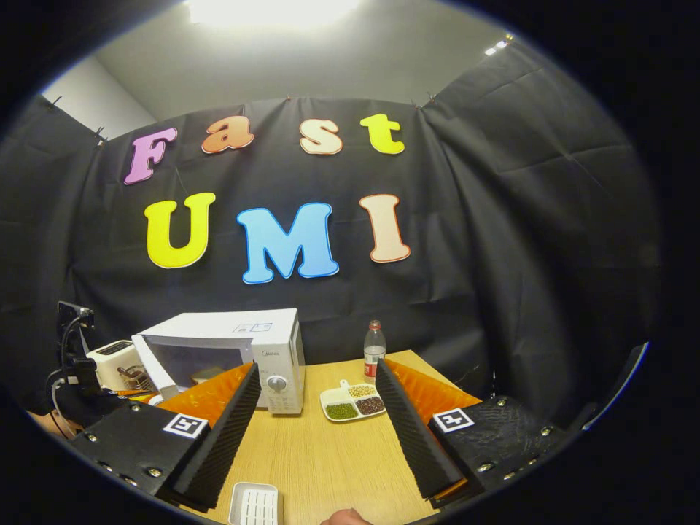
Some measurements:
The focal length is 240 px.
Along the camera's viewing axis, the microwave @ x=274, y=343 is 16.2 in out.
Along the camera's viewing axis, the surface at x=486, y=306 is 32.2 in out.
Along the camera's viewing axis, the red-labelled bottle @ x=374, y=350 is 22.8 in out.
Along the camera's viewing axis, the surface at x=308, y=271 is 31.0 in out.
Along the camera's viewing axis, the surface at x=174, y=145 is 26.8 in out.
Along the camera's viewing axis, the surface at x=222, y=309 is 27.9 in out.
